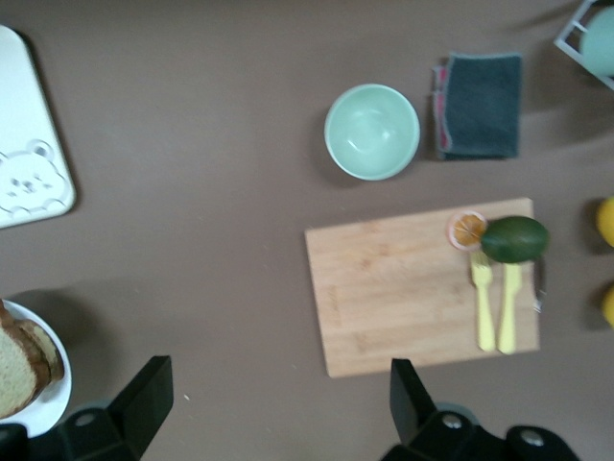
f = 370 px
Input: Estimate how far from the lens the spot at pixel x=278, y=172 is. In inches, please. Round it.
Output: The spot at pixel x=278, y=172 sits about 22 in away.
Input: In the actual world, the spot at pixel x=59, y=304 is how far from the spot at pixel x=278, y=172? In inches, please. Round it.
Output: Somewhere around 16 in.
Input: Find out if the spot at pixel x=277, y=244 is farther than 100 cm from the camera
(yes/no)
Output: No.
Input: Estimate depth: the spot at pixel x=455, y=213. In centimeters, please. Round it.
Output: Approximately 54 cm.
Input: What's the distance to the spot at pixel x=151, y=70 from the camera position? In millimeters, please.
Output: Estimated at 526 mm.
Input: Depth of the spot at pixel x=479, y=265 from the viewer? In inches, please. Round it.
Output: I'd estimate 21 in.
